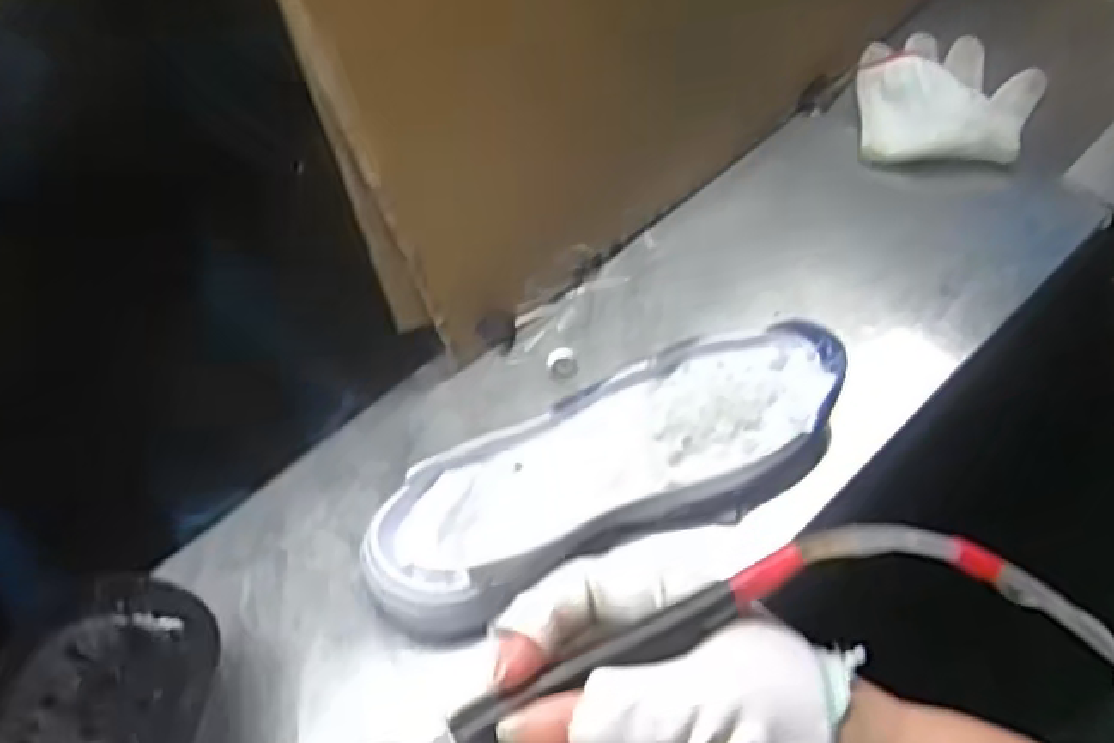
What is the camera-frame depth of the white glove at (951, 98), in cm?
76.2
